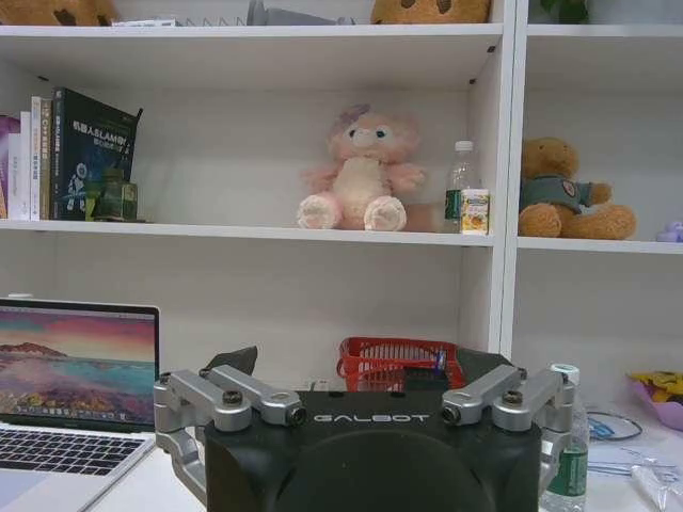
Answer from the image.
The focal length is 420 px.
### Which is the more faraway one, the point at (597, 467) or the point at (631, 332)?
The point at (631, 332)

### Which is the more faraway one, the point at (400, 38) or the point at (362, 314)?
The point at (362, 314)

### How much distance separates the camera from the point at (412, 92)?
36.2 inches

### I'm wondering how far the point at (362, 314) is from the point at (631, 332).
23.2 inches

### How far would I have to move to get from the point at (400, 38) to the point at (461, 325) in a straight line?
22.7 inches

### Estimate the true distance between the point at (597, 467) and the point at (412, 92).
30.6 inches

